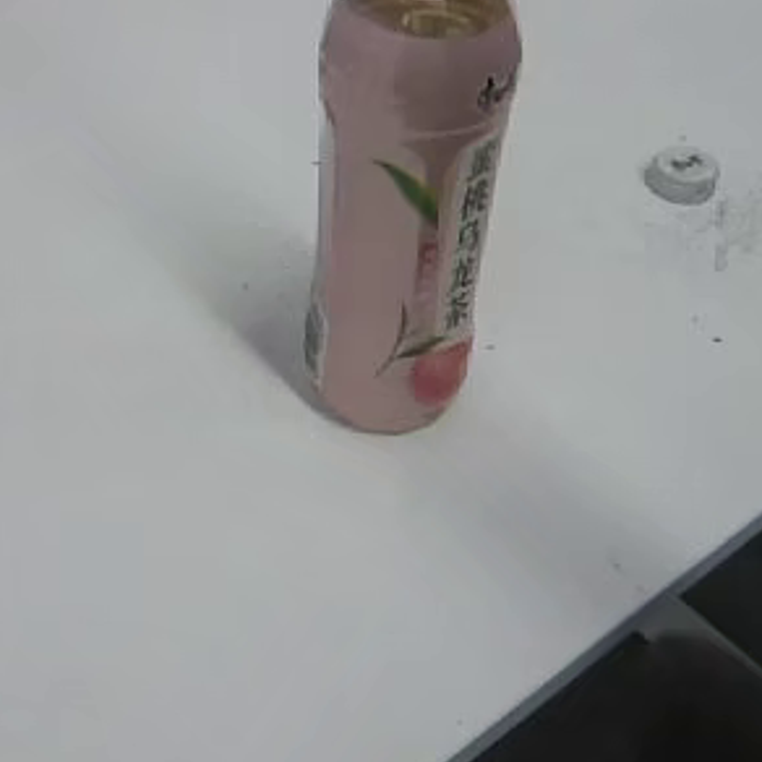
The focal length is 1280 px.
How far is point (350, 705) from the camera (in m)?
0.321
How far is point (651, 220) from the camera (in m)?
0.458
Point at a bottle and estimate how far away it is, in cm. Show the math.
Position in the image: (421, 45)
Opposite edges: (324, 122), (498, 152)
Size in pixels = √((498 - 324)² + (152 - 122)²) = 177 px
True size ≈ 4.5 cm
Distance from the camera = focal length × true size / size in pixels = 1280 × 4.5 / 177 = 32.5 cm
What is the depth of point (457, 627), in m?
0.337
